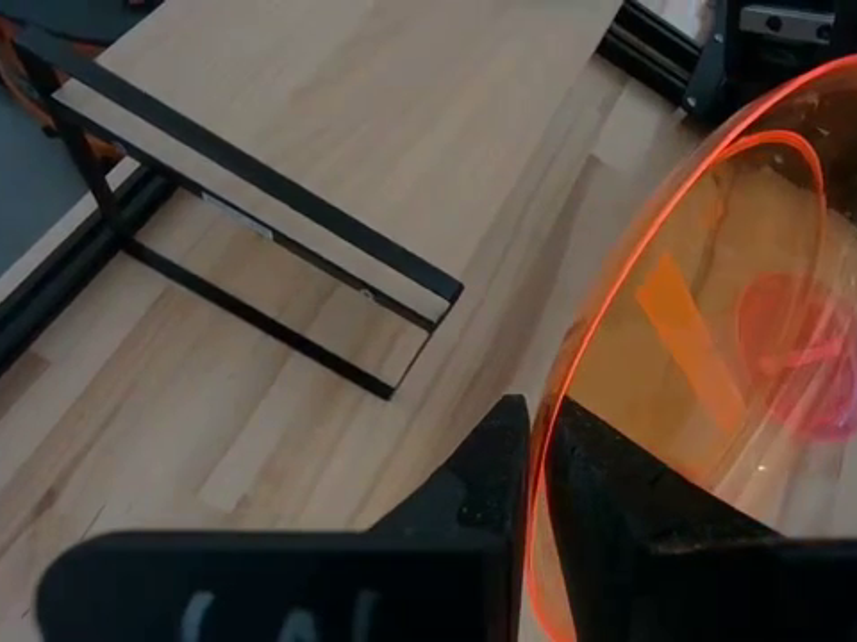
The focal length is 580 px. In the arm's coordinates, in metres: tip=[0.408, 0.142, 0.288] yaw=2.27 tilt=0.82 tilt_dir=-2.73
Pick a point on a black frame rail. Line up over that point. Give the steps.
Black frame rail: at (49, 56)
Going straight down, the gripper lands at: (376, 542)
Error right in the image ≈ -0.159 m
Error up in the image ≈ 0.159 m
Image right, in the arm's axes = (cos(yaw), sin(yaw)) = (cos(2.27), sin(2.27)) = (-0.644, 0.765)
Image up, in the arm's axes = (-sin(yaw), cos(yaw)) = (-0.765, -0.644)
Move = error right × image right + error up × image up = -0.159 × (-0.644, 0.765) + 0.159 × (-0.765, -0.644) = (-0.019, -0.224) m
Target = tip + move = (0.408, 0.142) + (-0.019, -0.224) = (0.389, -0.082) m
Length of the move = √((-0.019)² + (-0.224)²) = 0.225 m
Lined up to begin with (within 0.02 m)? 0.225 ≥ 0.02, so no
